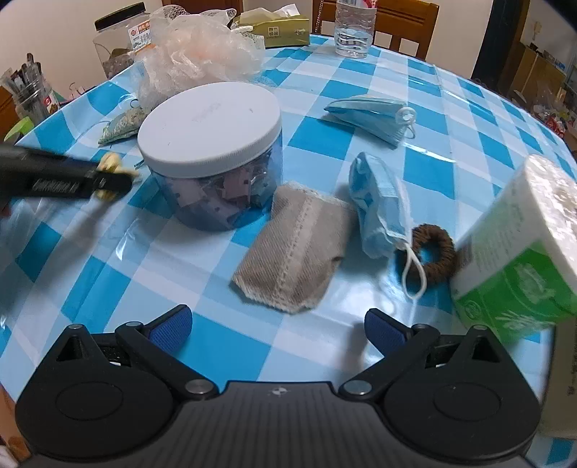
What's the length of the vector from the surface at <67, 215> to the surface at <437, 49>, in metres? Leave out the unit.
2.165

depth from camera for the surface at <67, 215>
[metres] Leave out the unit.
0.210

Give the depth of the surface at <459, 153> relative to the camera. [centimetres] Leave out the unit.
24.7

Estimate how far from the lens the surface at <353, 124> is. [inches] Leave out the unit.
9.9

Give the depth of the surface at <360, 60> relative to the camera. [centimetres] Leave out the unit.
36.8

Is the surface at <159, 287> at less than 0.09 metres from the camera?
no

